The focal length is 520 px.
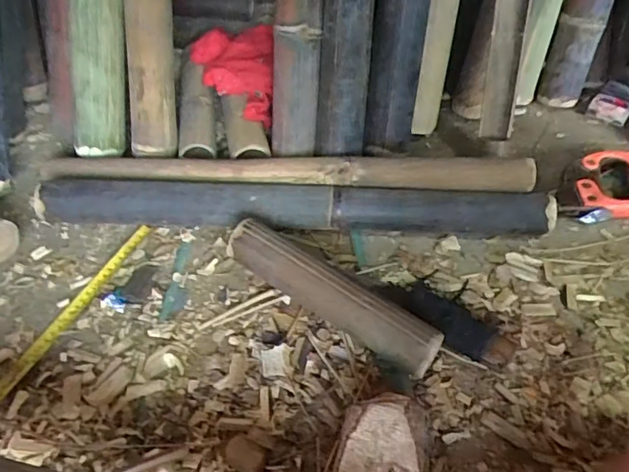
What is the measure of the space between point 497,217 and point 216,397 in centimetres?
39.0

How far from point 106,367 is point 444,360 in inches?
14.31

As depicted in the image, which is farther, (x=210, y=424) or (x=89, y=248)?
(x=89, y=248)

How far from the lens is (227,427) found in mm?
508

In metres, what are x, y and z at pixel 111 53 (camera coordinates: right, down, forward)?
(-0.271, -0.243, 0.697)

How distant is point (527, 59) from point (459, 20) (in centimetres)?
12.0

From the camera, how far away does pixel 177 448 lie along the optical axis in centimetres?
50.0

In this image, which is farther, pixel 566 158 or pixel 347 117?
pixel 566 158

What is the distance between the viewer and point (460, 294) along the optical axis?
2.022 feet

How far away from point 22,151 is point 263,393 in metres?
0.55

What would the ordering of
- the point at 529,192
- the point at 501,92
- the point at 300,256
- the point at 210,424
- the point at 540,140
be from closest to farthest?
1. the point at 210,424
2. the point at 300,256
3. the point at 529,192
4. the point at 501,92
5. the point at 540,140

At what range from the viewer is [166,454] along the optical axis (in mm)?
494

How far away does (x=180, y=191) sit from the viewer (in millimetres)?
660

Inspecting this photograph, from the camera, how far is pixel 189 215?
655 mm

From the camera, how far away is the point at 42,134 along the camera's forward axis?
81.5 cm

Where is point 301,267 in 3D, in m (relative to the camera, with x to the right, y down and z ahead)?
(-0.014, 0.034, 0.571)

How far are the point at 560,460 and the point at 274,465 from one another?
0.882ft

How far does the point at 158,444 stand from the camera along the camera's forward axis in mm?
504

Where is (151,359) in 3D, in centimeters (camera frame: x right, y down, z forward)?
(-17.4, 13.2, 55.9)

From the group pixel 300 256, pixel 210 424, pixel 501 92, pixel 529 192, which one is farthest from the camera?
pixel 501 92

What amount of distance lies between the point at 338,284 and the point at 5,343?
376mm

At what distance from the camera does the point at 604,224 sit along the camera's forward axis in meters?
0.69

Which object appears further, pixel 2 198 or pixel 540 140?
pixel 540 140
